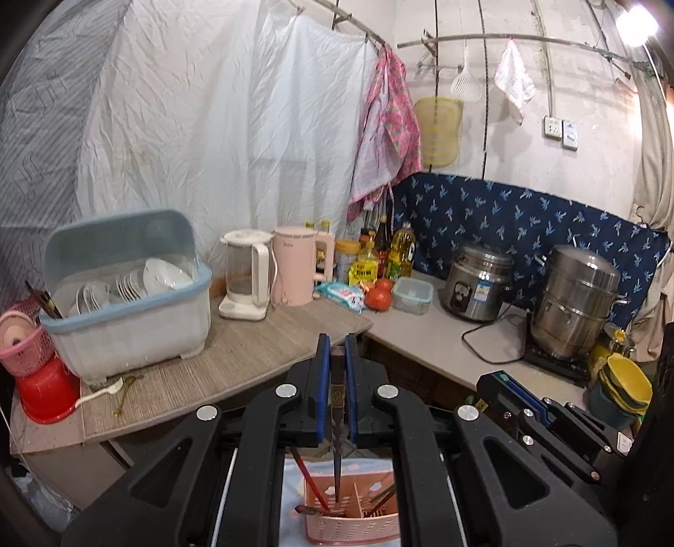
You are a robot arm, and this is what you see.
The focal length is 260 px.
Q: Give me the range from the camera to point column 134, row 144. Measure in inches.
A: 17.6in.
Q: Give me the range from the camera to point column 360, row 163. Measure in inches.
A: 42.8in.
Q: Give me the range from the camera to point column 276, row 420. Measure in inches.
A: 2.4in.
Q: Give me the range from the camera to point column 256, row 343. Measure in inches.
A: 23.9in.
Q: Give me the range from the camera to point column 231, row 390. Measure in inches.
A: 17.7in.
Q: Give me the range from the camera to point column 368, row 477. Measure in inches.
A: 9.6in.
